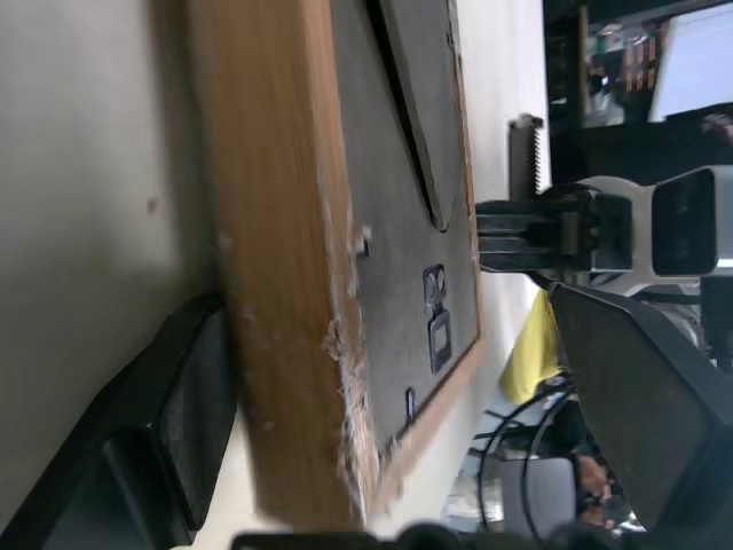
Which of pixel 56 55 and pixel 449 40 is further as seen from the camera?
pixel 449 40

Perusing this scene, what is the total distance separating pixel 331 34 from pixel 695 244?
0.176 m

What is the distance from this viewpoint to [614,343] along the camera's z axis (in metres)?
0.079

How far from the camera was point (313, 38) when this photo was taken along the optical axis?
71mm

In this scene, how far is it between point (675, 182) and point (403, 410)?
0.163m

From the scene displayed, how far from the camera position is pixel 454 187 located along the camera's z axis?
0.151 meters

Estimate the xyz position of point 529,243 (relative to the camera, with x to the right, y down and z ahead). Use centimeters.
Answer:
(7.5, -1.5, 20.9)

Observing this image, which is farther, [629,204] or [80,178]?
[629,204]

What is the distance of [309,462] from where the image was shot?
8.3cm

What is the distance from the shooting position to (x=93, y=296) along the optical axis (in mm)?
71

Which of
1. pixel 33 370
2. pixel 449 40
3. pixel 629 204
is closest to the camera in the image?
pixel 33 370

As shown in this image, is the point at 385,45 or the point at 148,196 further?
the point at 385,45

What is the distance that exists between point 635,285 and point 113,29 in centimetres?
21.4

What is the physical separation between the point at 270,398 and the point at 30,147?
0.180ft

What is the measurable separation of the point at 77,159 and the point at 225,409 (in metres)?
0.047

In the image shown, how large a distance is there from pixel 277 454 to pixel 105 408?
35mm

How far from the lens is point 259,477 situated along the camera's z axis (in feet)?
0.292

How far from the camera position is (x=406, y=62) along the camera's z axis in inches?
4.11

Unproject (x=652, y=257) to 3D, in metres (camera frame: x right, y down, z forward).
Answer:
(0.126, -0.008, 0.197)

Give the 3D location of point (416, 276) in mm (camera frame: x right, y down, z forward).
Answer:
(13, 0, 121)

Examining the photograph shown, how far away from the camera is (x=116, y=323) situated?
2.90 inches

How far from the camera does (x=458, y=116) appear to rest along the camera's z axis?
0.527 feet

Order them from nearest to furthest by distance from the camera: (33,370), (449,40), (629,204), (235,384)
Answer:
1. (33,370)
2. (235,384)
3. (449,40)
4. (629,204)
